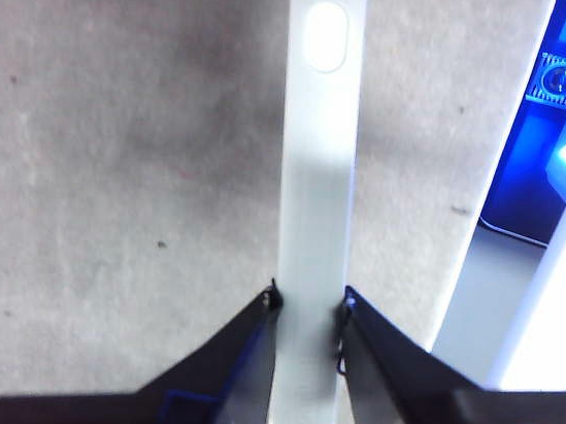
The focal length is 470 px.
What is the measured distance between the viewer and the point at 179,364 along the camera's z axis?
0.297 ft

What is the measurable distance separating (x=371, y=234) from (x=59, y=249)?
18.4 centimetres

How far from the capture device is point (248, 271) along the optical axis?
254 millimetres

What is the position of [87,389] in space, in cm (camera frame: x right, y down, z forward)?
(-12.3, 11.2, 30.5)

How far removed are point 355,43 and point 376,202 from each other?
0.126m

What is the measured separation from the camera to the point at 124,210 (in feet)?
0.875

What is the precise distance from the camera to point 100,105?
0.256 m

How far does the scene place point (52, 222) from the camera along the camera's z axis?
0.282 meters

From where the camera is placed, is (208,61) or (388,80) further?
(208,61)

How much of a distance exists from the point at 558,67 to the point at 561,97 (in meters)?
0.049

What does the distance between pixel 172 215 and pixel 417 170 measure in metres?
0.132

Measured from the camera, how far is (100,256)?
0.278m

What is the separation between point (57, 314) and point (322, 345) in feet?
0.765

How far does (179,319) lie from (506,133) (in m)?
0.198

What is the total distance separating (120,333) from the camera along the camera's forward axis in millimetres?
287

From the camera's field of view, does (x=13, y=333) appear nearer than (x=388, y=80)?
No

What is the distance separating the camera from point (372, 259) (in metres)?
0.233

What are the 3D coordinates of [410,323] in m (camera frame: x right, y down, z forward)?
(0.065, 0.057, 0.235)

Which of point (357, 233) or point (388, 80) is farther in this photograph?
point (357, 233)

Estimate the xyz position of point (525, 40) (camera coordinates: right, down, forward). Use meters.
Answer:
(0.102, -0.072, 0.193)

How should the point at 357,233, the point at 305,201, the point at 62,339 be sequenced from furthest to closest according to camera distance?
the point at 62,339 > the point at 357,233 > the point at 305,201

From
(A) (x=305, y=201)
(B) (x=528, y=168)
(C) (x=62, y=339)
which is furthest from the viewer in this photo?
(B) (x=528, y=168)

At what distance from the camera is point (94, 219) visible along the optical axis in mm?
274
